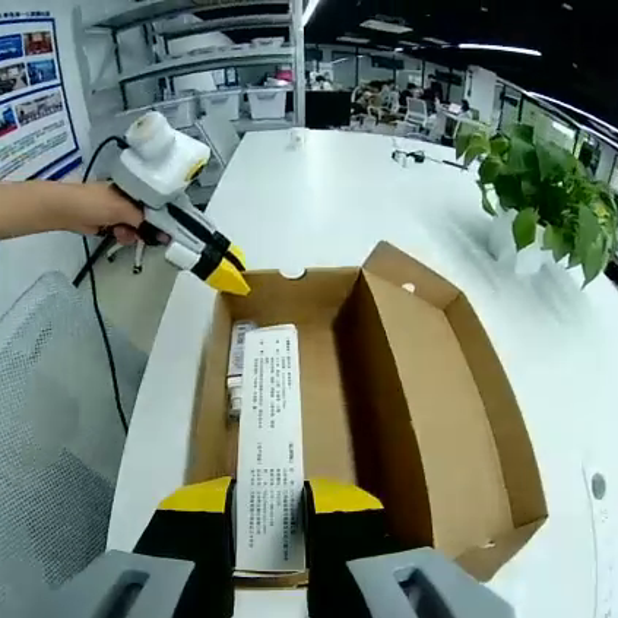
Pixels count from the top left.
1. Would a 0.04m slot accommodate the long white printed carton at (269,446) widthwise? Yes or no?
yes
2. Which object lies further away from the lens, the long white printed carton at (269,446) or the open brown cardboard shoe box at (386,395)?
the open brown cardboard shoe box
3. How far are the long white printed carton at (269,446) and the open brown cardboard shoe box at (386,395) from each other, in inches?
roughly 6.4in
